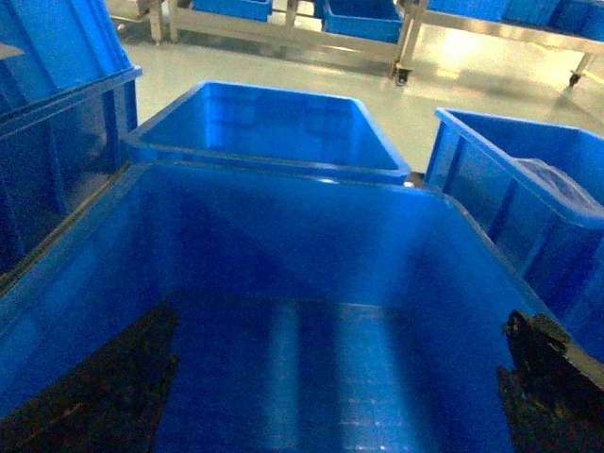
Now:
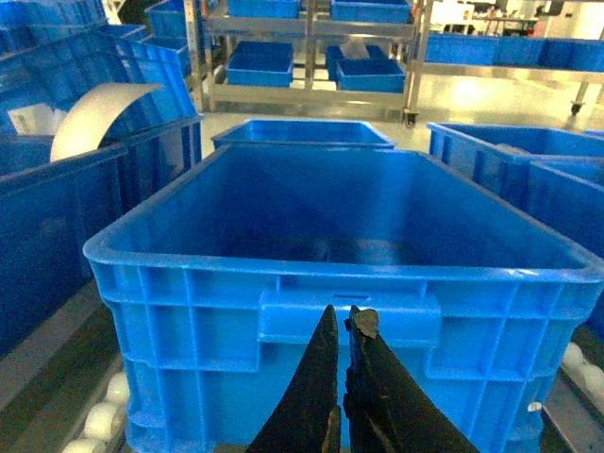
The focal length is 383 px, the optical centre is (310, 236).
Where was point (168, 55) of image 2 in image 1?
out of view
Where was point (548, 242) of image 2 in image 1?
out of view
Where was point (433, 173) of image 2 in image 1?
[469, 252]
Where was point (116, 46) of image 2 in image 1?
out of view
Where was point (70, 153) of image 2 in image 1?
out of view
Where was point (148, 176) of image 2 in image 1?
[33, 179]
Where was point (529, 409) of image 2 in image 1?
out of view
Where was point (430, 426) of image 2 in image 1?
on the gripper
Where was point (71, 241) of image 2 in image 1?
out of view
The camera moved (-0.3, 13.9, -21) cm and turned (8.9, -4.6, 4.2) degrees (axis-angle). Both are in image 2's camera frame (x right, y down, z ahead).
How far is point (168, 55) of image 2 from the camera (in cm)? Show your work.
In image 1: out of view, so can't triangulate
Estimated depth ≈ 84.6 cm
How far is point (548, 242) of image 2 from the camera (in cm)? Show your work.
In image 1: out of view, so can't triangulate
Estimated depth ≈ 27.4 cm
